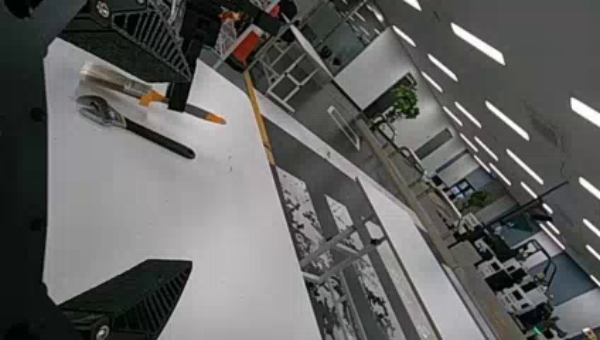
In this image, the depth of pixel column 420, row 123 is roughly 7.7 m.
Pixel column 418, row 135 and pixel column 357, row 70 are 2.3 m apart.
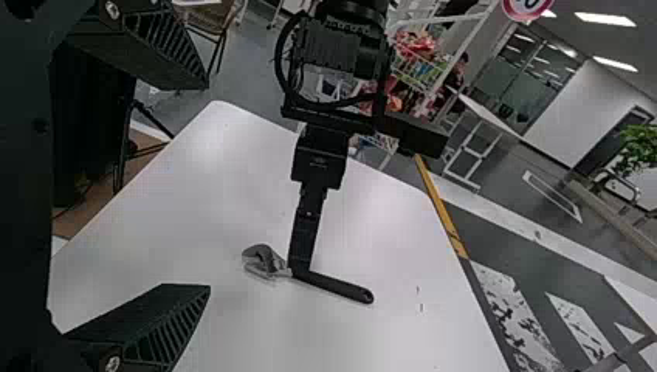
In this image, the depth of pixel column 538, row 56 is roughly 5.4 m.
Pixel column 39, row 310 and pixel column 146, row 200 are 0.4 m apart.
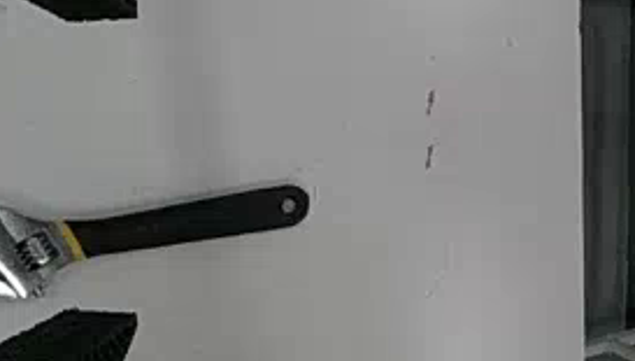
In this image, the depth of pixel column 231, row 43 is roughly 0.3 m.
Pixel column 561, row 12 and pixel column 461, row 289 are 0.2 m apart.
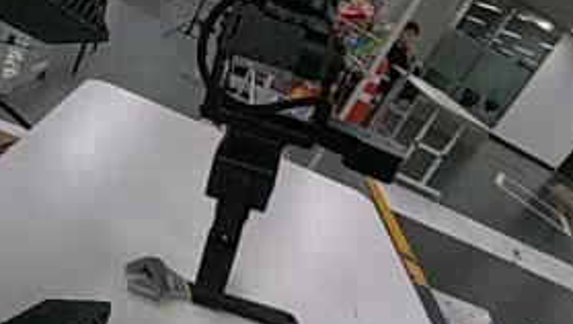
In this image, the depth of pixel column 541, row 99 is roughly 5.9 m.
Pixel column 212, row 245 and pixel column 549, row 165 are 6.8 m apart.
